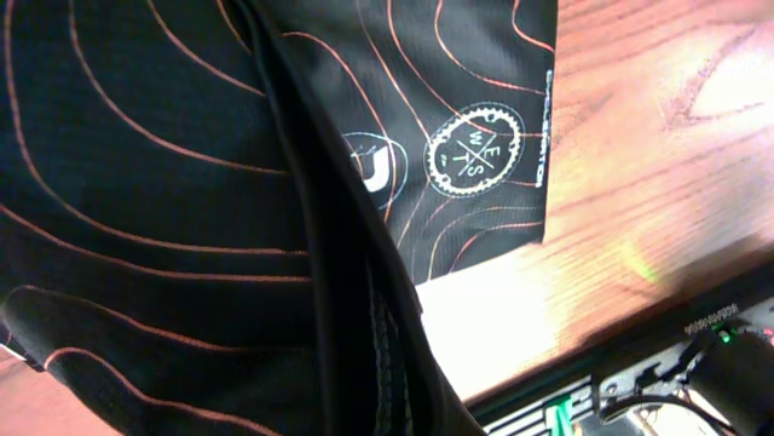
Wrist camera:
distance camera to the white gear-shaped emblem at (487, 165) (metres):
0.176
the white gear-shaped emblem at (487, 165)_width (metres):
0.046
